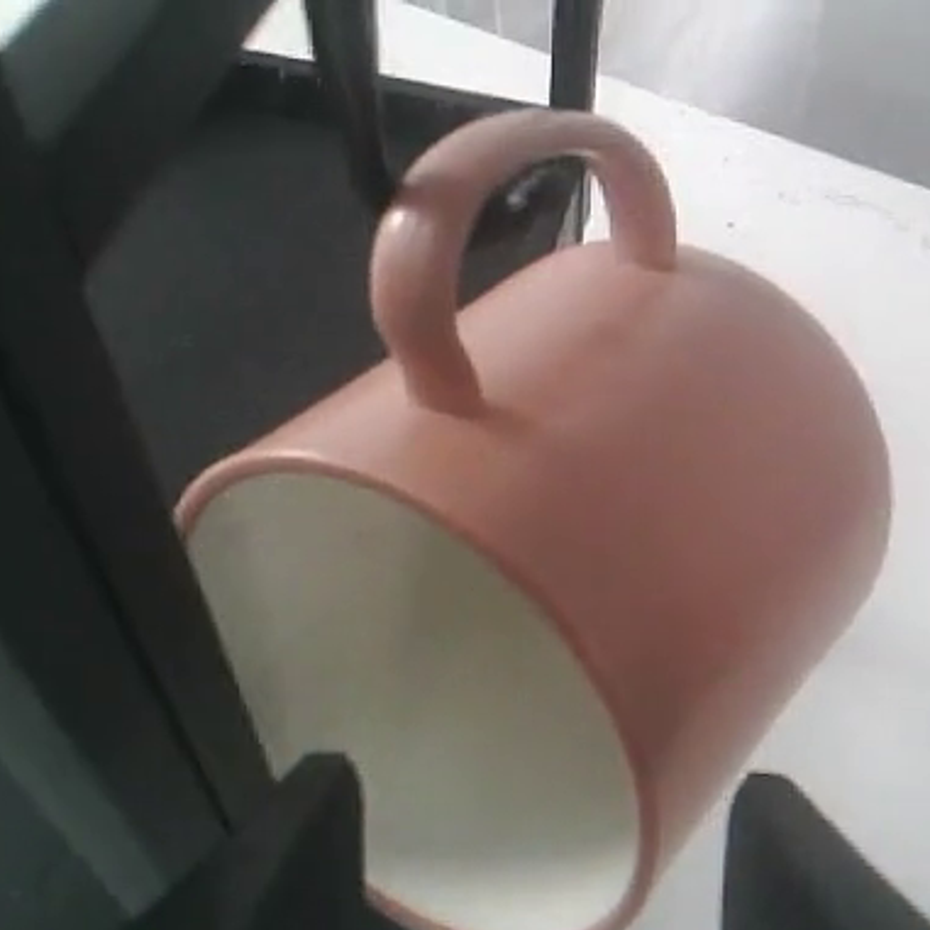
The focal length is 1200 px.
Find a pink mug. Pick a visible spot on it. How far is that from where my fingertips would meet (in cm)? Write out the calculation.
Where the fingertips would meet: pixel (543, 856), depth: about 12.0 cm
Pink mug: pixel (628, 516), depth: about 15.7 cm
Forward = object depth - fingertip depth = 15.7 - 12.0 = 3.7 cm
Right of the fingertips: about 1.1 cm
Down from the fingertips: about -3.5 cm
Straight-line distance = sqrt(forward^2 + right^2 + down^2) = sqrt(3.7^2 + 1.1^2 + (-3.5)^2) = 5.2 cm
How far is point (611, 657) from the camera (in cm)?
14.8
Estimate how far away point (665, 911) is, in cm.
37.9
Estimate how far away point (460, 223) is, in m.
0.14
